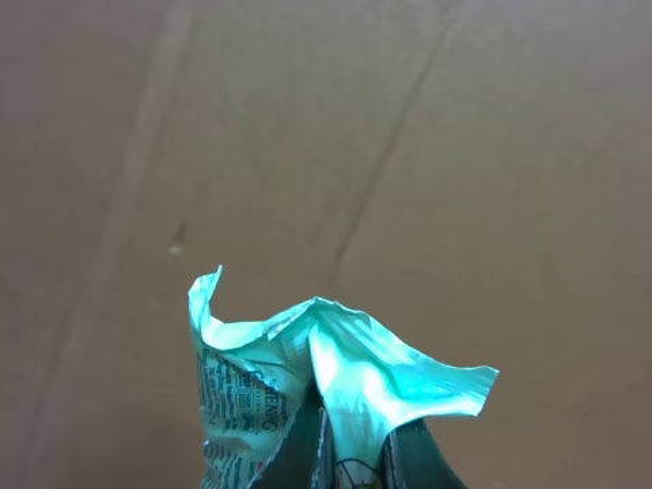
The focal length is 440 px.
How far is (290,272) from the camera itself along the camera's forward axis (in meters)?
0.292

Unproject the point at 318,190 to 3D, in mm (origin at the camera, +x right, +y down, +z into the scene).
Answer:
(-4, -34, 279)

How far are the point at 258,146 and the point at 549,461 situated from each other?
33.7 cm

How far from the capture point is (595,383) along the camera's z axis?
33.2 centimetres

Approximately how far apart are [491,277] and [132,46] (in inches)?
10.43

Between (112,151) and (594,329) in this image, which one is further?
(594,329)

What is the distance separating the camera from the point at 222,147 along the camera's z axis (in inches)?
10.55

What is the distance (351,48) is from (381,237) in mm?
117

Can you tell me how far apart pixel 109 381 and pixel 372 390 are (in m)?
0.282

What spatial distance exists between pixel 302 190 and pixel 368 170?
0.143 feet

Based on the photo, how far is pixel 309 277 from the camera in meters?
0.294

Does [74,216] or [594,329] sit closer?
[74,216]

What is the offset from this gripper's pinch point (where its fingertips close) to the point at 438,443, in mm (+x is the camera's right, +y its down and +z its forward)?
(81, 121, 243)

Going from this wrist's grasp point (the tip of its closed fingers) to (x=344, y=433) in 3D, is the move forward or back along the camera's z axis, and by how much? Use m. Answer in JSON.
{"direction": "back", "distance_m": 0.019}

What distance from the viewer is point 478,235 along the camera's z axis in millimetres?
292

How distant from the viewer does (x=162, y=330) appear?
29.9cm

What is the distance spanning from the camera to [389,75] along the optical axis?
0.261 metres

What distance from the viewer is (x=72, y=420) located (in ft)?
1.020

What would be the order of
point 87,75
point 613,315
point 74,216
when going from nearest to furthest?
point 87,75 < point 74,216 < point 613,315

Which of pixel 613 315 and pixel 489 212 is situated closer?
pixel 489 212

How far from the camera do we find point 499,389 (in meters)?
0.328

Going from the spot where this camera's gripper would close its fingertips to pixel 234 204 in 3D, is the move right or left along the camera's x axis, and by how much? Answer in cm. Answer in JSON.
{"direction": "left", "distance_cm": 6.3}

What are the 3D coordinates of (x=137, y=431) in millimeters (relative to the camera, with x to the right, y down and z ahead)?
(-131, 131, 317)

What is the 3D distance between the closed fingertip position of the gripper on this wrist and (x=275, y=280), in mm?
203

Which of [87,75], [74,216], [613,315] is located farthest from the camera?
[613,315]

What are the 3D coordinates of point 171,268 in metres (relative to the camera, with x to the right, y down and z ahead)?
(-0.097, 0.015, 0.287)

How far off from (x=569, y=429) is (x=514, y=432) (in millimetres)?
48
